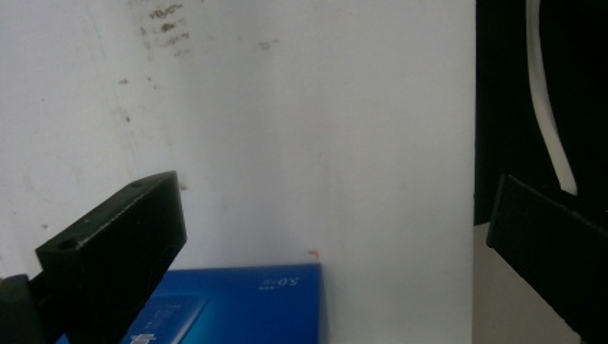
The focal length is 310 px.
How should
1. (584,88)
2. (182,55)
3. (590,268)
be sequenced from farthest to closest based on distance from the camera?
(584,88) → (182,55) → (590,268)

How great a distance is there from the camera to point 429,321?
307mm

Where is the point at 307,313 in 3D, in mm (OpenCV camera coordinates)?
(2, 106, 233)

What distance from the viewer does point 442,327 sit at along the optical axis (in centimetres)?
30.8

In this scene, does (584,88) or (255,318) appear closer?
(255,318)

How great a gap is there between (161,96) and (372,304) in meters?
0.275

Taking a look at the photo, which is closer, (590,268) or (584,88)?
(590,268)

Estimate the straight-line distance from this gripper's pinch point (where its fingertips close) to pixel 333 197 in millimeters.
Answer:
168

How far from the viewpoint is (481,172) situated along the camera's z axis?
312mm

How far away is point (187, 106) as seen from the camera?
0.876 feet

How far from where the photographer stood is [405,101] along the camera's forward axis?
9.99 inches

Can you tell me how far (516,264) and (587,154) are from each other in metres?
0.323

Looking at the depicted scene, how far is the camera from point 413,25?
0.783 ft

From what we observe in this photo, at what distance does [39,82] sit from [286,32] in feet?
0.726

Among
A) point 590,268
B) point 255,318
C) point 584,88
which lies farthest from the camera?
point 584,88

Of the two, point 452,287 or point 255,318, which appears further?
point 452,287

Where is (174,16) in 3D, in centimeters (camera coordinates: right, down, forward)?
(-10.5, -12.5, 24.8)

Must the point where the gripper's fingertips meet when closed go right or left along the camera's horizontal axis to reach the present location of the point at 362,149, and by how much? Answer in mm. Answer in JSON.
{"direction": "right", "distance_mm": 40}

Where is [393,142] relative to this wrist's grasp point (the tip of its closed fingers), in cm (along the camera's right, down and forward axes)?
(6.6, -3.3, 15.0)

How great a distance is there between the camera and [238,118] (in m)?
0.267

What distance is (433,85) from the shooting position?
0.249 m

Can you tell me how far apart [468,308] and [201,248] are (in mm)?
266

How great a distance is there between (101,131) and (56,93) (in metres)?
0.048

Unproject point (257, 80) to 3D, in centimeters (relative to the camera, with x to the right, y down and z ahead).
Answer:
(-3.9, -7.6, 25.8)

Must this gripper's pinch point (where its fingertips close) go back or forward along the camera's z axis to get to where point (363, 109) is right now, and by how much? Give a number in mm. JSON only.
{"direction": "forward", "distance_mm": 144}

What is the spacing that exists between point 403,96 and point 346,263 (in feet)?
0.523

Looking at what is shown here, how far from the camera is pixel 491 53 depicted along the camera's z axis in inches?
11.30
